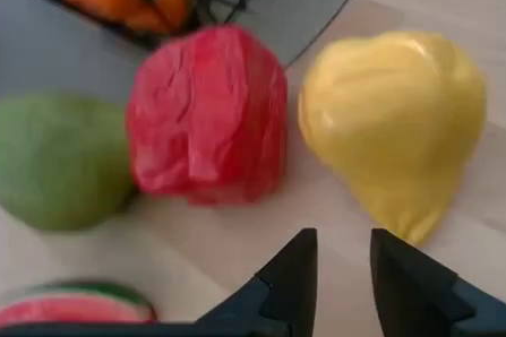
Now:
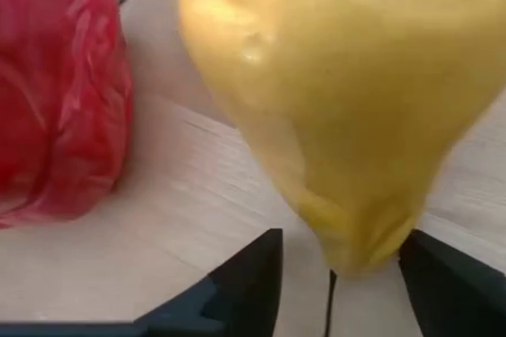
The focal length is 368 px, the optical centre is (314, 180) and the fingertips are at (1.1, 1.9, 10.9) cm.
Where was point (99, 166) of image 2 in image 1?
[271, 173]
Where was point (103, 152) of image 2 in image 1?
[275, 164]
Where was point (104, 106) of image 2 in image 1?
[279, 138]
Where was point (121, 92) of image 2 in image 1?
[283, 131]
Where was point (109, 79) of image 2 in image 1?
[280, 124]
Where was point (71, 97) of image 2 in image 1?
[267, 134]
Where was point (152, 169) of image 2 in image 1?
[292, 178]
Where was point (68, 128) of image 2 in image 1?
[264, 151]
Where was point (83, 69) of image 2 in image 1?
[272, 118]
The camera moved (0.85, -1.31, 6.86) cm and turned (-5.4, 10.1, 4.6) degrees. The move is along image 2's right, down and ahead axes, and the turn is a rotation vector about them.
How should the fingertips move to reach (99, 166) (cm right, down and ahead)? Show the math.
Same point in image 1: (271, 173)
Lens distortion: small
Corrected for the turn = (271, 173) rotated by (5.4, -10.1, -4.6) degrees = (201, 143)
Shift in x = 201 - 99 = 102 px
Pixels from centre = 201 - 314 = -113 px
Depth = (focal length * move right - pixels from centre * move ahead) / shift = (368 * 0.85 - (-113) * 6.86) / 102 = (312.8 - (-775.18)) / 102 = 1087.98 / 102 = 10.7 cm
Right of the camera = (x - centre x) * depth / focal length = (99 - 314) * 10.7 / 368 = -6.3 cm
Down from the camera = (y - centre y) * depth / focal length = (166 - 180) * 10.7 / 368 = -0.4 cm
From the fingertips = (right, down, depth) - fingertips = (-6.3, -0.4, 10.7) - (1.1, 1.9, 10.9) = (-7.4, -2.3, -0.2) cm
Would the fingertips close on that exact spot? no
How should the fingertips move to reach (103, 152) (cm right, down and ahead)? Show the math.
Same point in image 1: (275, 164)
Lens distortion: small
Corrected for the turn = (275, 164) rotated by (5.4, -10.1, -4.6) degrees = (204, 134)
Shift in x = 204 - 103 = 101 px
Pixels from centre = 204 - 314 = -110 px
Depth = (focal length * move right - pixels from centre * move ahead) / shift = (368 * 0.85 - (-110) * 6.86) / 101 = (312.8 - (-754.6)) / 101 = 1067.4 / 101 = 10.6 cm
Right of the camera = (x - centre x) * depth / focal length = (103 - 314) * 10.6 / 368 = -6.1 cm
Down from the camera = (y - centre y) * depth / focal length = (152 - 180) * 10.6 / 368 = -0.8 cm
From the fingertips = (right, down, depth) - fingertips = (-6.1, -0.8, 10.6) - (1.1, 1.9, 10.9) = (-7.2, -2.7, -0.3) cm
Would the fingertips close on that exact spot? no
